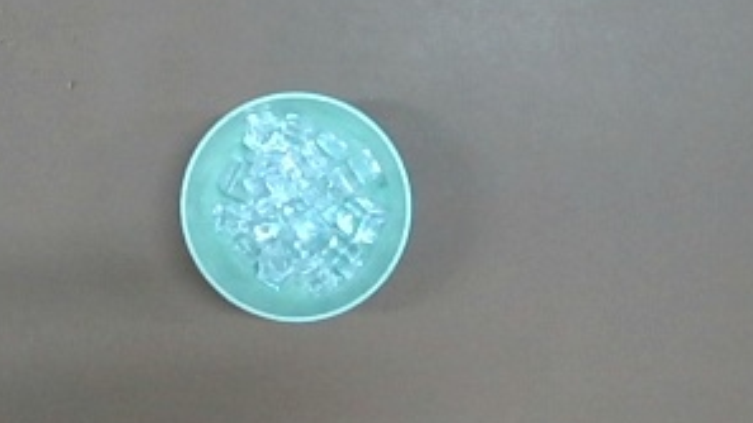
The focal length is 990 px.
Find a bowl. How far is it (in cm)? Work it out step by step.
Position in the image: (209, 214)
Endpoints: (181, 207), (411, 207)
Size in the image = 411 - 181 = 230 px
Physical size ≈ 13.8 cm
Distance = focal length × physical size / size in the image = 990 × 13.8 / 230 = 59.4 cm
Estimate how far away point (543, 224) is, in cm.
62.7
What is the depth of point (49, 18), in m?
0.614
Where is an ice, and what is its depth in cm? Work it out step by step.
Position in the image: (300, 203)
Endpoints: (222, 172), (374, 242)
Size in the image = √((374 - 222)² + (242 - 172)²) = 167 px
Physical size ≈ 10.2 cm
Distance = focal length × physical size / size in the image = 990 × 10.2 / 167 = 60.5 cm
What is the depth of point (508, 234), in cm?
62.8
